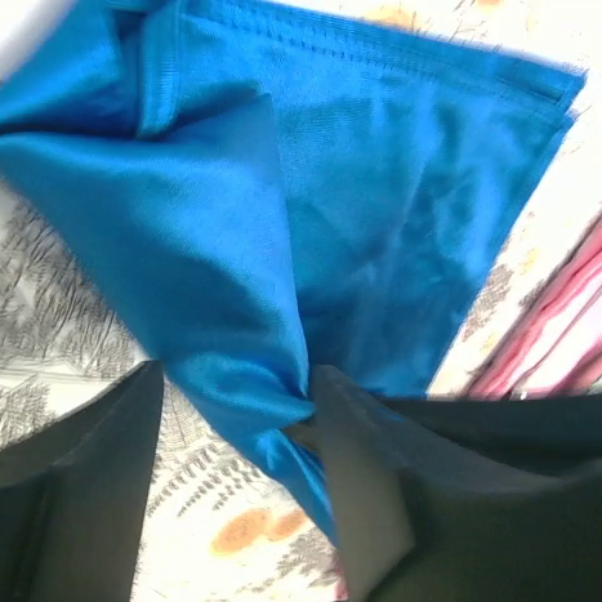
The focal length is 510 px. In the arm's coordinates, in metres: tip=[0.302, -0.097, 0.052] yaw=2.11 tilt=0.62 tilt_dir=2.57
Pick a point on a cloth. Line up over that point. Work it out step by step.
Cloth: at (298, 200)
Where the gripper would land: (213, 350)
Offset right in the image ~ 0.043 m
Offset up in the image ~ 0.033 m
Image right, in the arm's axes = (cos(yaw), sin(yaw)) = (cos(2.11), sin(2.11)) = (-0.513, 0.858)
Image up, in the arm's axes = (-sin(yaw), cos(yaw)) = (-0.858, -0.513)
Move = offset right * image right + offset up * image up = 0.043 * (-0.513, 0.858) + 0.033 * (-0.858, -0.513) = (-0.050, 0.020) m
Goal = tip + move = (0.302, -0.097) + (-0.050, 0.020) = (0.252, -0.077) m
Distance to move = sqrt((-0.050)**2 + 0.020**2) = 0.054 m
Lined up before the move (within 0.02 m)? 0.054 >= 0.02, so no
